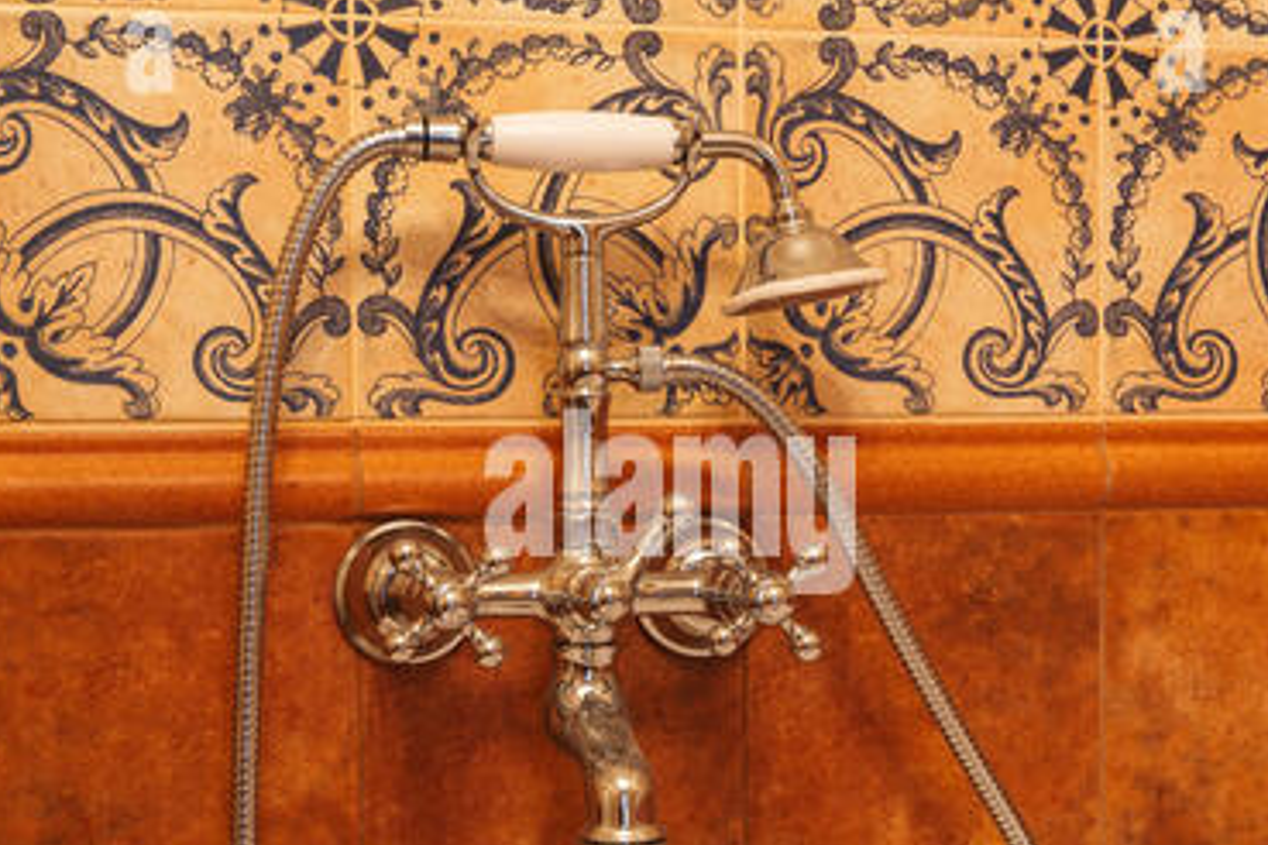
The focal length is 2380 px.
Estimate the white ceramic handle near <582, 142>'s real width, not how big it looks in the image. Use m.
0.029 m
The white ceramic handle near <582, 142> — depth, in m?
1.202 m
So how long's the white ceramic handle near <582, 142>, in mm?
95 mm
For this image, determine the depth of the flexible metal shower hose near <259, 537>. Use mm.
1213 mm
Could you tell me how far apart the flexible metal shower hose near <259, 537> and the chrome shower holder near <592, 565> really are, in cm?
17.1 cm
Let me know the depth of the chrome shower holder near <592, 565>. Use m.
1.233 m
